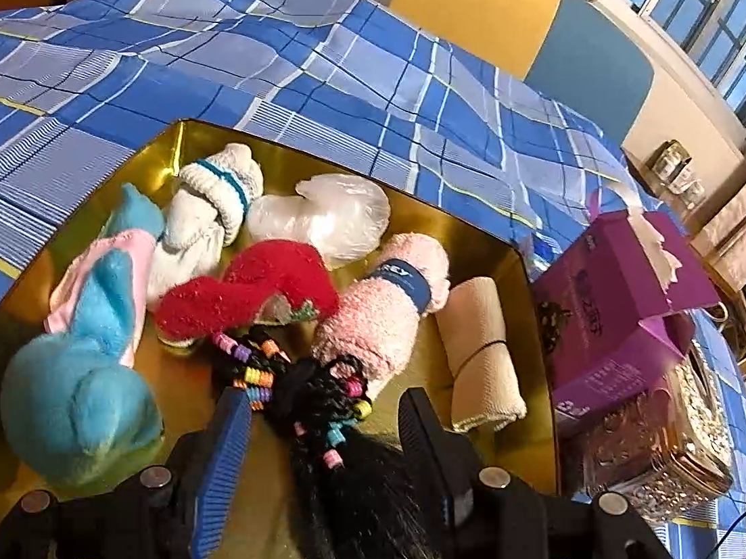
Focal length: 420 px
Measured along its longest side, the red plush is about 8.4 cm.
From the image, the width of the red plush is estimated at 3.6 cm.
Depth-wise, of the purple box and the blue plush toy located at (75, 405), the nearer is the blue plush toy.
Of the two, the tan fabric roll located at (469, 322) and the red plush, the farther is the tan fabric roll.
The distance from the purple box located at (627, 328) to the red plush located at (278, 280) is 18.2 cm.
